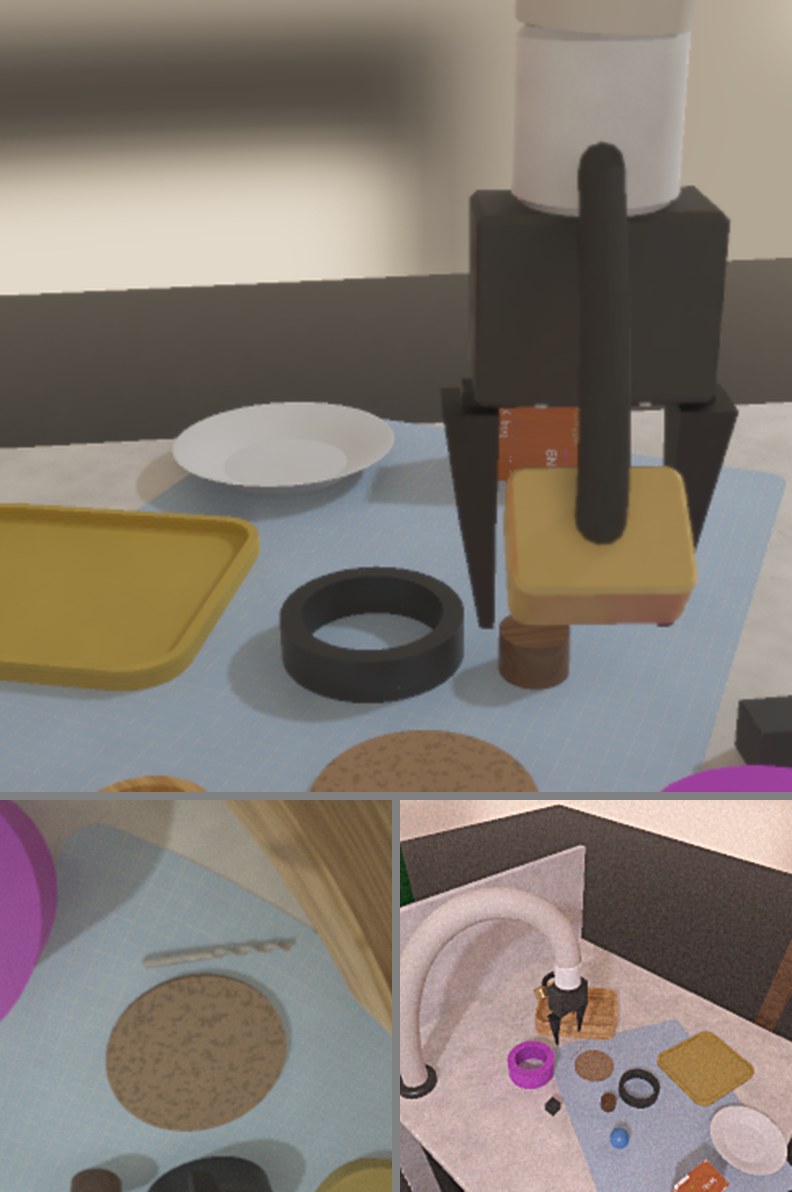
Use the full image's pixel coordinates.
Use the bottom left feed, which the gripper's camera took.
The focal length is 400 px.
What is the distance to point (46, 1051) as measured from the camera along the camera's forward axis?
202 millimetres

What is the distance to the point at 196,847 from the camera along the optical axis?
175 millimetres

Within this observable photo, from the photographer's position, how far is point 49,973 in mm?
185

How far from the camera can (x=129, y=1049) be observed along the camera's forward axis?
8.12 inches

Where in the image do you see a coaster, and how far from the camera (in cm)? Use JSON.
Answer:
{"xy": [196, 1052], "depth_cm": 21.5}

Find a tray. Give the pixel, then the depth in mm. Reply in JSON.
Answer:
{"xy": [378, 807], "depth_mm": 176}

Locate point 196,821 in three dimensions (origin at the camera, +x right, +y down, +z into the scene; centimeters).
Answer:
(0.3, -7.8, 17.0)

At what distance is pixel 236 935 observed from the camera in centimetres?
19.6

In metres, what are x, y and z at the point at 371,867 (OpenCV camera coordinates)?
(0.090, -0.068, 0.189)

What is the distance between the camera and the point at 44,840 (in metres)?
0.159

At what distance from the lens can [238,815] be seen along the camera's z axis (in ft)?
0.550

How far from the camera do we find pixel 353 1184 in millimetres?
300

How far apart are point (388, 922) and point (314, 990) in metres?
0.057
